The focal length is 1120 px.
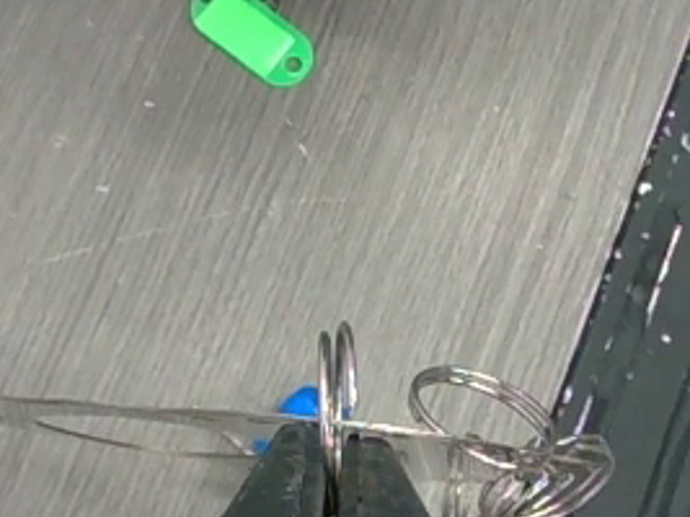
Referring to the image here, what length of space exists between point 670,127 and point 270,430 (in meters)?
0.185

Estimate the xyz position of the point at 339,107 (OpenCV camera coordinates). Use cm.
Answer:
(-0.2, -5.4, 40.4)

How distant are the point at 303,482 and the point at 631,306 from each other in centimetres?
29.9

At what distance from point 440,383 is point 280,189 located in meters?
0.088

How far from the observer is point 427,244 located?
397mm

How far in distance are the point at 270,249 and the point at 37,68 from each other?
104 millimetres

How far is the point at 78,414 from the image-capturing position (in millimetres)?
372

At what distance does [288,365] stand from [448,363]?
0.056m

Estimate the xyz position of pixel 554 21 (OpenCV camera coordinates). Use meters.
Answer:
(0.078, -0.087, 0.420)

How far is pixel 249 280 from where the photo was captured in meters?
0.388

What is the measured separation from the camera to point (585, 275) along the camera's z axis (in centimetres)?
40.0

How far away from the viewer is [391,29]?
0.413 metres

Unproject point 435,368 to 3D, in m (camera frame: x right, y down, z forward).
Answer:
(0.031, 0.038, 0.385)

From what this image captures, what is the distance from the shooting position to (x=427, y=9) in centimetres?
41.6

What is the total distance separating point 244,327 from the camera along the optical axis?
1.261 ft

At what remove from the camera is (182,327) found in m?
0.382

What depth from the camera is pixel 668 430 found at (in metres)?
0.391
